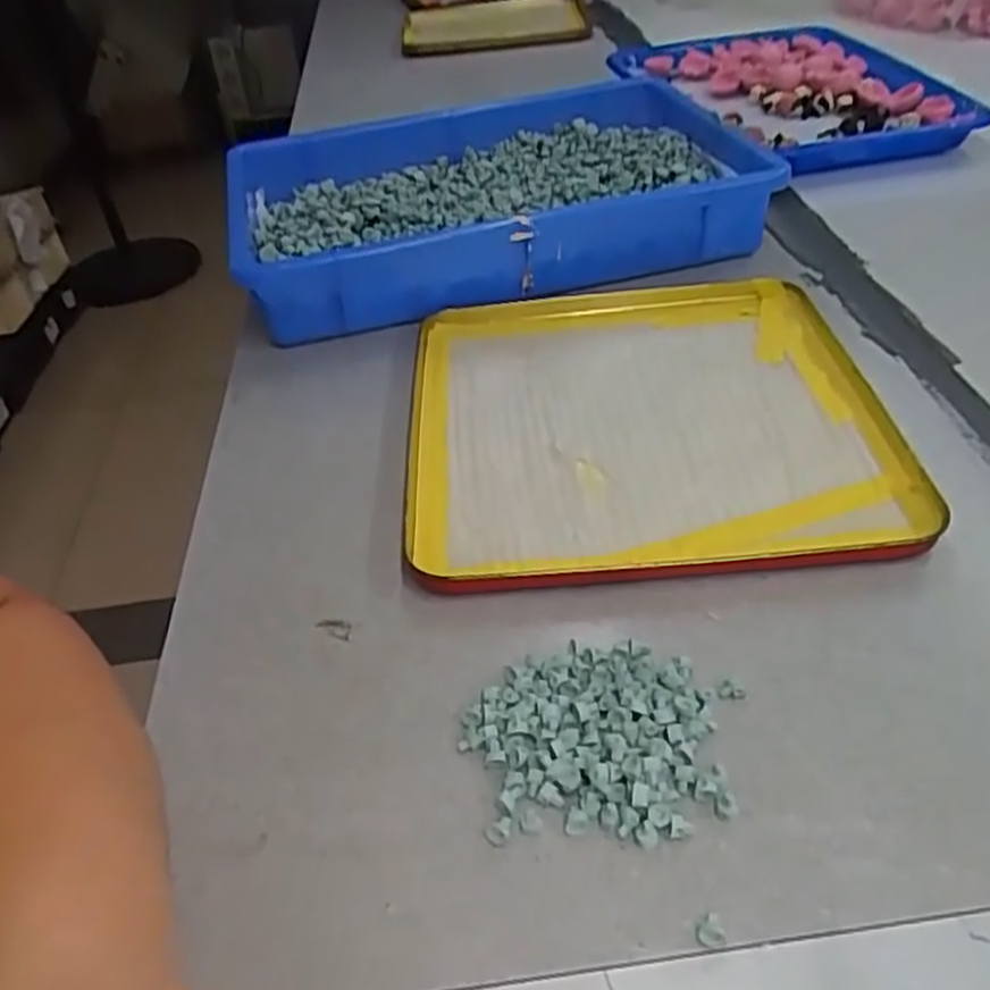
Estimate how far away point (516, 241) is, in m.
0.596
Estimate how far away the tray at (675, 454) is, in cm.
44.4
